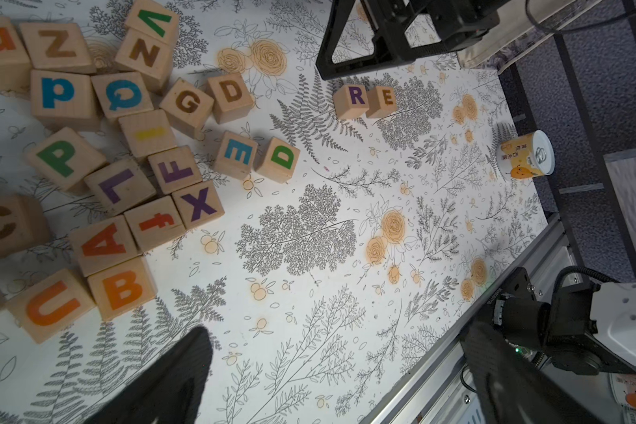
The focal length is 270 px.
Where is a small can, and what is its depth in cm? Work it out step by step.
Location: (525, 153)
Edges: (521, 136), (529, 177)
Span in pixels = sqrt((529 - 521)^2 + (177 - 136)^2) = 42 px
Real span: about 7.0 cm
Distance = focal length * real span / span in pixels = 270 * 7.0 / 42 = 45.0 cm
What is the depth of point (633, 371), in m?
0.26
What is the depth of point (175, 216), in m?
0.20
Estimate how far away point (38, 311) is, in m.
0.16
